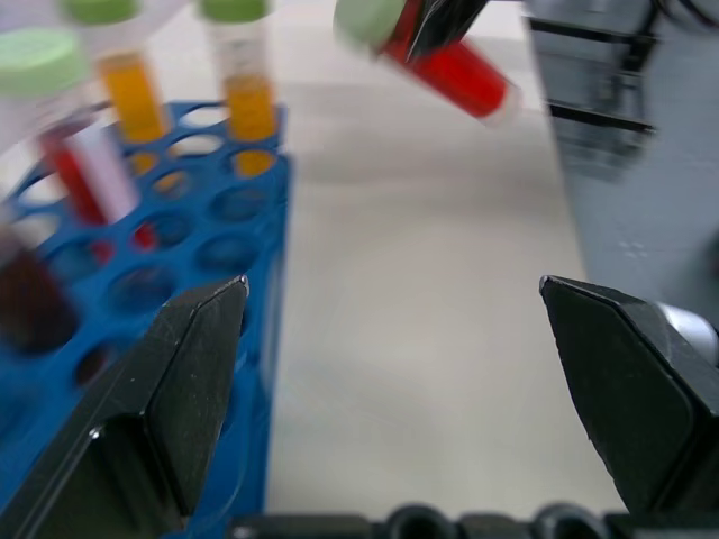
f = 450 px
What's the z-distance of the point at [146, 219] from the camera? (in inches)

8.1 inches.

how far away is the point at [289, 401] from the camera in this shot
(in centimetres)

19.1 centimetres.

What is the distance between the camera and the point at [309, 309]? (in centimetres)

22.6 centimetres.

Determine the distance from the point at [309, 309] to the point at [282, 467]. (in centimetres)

7.9 centimetres.

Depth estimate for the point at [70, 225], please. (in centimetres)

19.8 centimetres.

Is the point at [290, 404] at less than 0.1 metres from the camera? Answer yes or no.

No.

